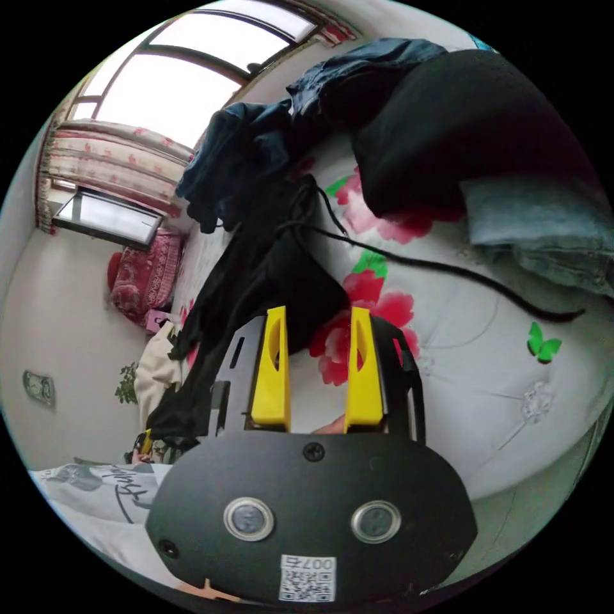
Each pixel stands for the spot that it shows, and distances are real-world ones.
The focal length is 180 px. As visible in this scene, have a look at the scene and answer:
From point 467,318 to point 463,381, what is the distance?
0.049 m

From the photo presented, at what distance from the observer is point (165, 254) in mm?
1365

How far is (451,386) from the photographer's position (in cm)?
10.6

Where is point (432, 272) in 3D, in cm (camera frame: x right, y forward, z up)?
(10.8, 13.5, 3.7)

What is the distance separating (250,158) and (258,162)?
2.0 centimetres

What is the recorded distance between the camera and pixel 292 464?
42 millimetres

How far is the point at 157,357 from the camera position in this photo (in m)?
0.678

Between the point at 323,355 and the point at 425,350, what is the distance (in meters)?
0.103

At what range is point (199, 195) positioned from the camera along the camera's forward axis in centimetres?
36.3

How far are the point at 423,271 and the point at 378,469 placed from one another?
0.155 metres

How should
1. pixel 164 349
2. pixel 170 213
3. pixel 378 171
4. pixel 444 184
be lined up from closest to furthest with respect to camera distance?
pixel 444 184
pixel 378 171
pixel 164 349
pixel 170 213

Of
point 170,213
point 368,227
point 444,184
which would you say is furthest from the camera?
point 170,213

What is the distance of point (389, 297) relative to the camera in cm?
15.8

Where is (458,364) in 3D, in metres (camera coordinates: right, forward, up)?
(0.114, 0.106, -0.038)

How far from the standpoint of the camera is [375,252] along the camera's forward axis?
0.580ft

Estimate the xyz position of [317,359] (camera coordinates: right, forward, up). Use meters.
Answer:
(0.009, 0.196, -0.049)

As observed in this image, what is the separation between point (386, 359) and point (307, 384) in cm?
13.6

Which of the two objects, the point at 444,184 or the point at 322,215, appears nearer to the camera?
the point at 444,184

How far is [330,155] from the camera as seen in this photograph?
27.0cm

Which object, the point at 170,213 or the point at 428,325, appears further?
the point at 170,213

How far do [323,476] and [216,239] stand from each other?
0.788 meters

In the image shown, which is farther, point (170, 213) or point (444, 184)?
point (170, 213)

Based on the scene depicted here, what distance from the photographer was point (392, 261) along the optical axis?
0.162 m
